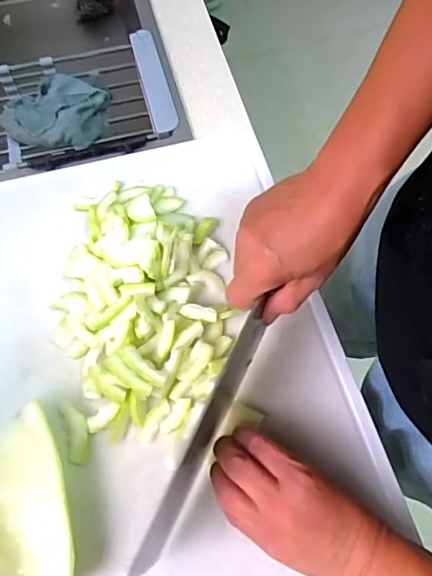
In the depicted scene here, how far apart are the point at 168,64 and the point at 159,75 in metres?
0.027

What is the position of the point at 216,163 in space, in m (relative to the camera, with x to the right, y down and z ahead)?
(0.000, -0.147, 0.571)

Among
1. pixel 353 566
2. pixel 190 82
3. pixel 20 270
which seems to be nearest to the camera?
pixel 353 566

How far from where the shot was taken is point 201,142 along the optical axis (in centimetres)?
58.0

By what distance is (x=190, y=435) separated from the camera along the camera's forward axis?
346 millimetres

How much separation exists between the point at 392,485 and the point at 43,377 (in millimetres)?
323

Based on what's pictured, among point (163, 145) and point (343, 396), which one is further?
point (163, 145)

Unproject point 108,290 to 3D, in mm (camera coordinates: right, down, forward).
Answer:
(-102, 2, 470)

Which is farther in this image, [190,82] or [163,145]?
[190,82]

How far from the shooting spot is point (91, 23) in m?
0.947

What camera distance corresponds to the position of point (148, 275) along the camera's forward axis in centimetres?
47.6

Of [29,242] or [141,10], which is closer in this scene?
[29,242]

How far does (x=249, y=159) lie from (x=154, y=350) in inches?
10.24

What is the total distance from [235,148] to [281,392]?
295mm

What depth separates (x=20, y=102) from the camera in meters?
0.710

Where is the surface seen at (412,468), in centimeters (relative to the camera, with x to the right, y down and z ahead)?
(19.3, 17.5, 49.4)

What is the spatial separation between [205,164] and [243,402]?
275mm

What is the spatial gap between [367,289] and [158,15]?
0.498m

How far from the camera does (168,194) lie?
1.787ft

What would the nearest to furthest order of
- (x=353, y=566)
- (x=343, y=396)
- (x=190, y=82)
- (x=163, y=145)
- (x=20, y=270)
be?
(x=353, y=566)
(x=343, y=396)
(x=20, y=270)
(x=163, y=145)
(x=190, y=82)

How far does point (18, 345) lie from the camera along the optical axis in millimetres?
483

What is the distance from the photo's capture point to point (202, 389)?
0.459 meters

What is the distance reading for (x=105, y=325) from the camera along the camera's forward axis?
46.6 centimetres
